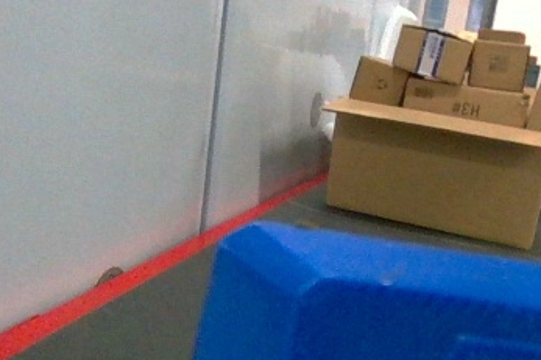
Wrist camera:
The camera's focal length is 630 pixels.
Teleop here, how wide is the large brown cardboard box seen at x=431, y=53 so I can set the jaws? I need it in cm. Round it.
roughly 10 cm

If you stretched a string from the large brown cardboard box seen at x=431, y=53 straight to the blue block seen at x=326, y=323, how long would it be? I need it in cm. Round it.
roughly 138 cm

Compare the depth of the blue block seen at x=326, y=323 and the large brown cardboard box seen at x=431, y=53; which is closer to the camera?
the blue block

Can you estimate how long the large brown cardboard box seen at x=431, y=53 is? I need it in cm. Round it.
roughly 16 cm

